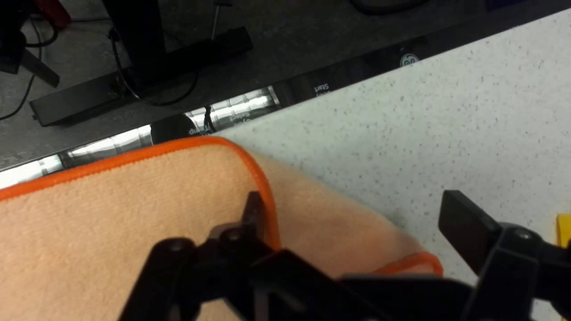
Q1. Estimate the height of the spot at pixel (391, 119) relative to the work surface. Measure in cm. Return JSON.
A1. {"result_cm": 0.0}

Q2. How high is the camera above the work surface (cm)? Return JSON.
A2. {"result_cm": 17.0}

